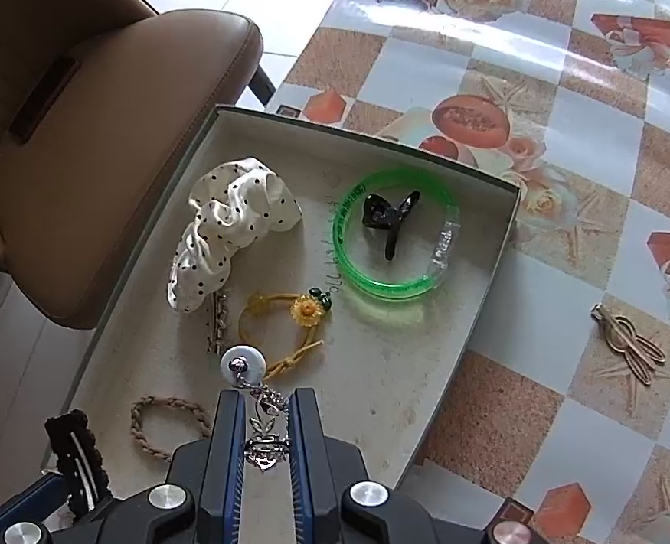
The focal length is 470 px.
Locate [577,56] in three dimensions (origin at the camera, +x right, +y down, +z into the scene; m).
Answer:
(0.181, -0.154, 0.283)

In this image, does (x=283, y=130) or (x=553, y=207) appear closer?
(x=553, y=207)

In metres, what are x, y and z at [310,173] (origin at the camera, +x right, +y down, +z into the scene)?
(-0.015, -0.065, 0.305)

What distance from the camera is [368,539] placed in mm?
74

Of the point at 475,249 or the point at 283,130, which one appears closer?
the point at 475,249

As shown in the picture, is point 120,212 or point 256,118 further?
point 120,212

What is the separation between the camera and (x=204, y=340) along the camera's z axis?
0.953 feet

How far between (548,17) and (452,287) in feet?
0.74

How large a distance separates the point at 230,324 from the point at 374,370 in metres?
0.10

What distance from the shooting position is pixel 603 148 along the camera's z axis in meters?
0.26

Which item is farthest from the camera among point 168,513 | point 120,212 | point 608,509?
point 120,212

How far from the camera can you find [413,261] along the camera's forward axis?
0.888ft

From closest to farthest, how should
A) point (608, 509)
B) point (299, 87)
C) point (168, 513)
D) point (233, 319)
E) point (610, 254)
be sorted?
point (168, 513) → point (608, 509) → point (610, 254) → point (233, 319) → point (299, 87)

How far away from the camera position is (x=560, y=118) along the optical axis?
276mm

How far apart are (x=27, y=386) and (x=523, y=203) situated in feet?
4.07

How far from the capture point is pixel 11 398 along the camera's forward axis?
1.03 metres

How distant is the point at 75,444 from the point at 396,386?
171 millimetres

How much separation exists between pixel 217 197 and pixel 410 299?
0.430ft

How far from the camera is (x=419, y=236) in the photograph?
27.4cm

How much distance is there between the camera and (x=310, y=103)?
328 millimetres

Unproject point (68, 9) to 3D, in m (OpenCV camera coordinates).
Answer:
(-0.411, -0.436, 0.586)

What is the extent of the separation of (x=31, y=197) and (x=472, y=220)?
0.60m

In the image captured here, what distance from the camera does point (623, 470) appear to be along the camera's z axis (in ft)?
0.68
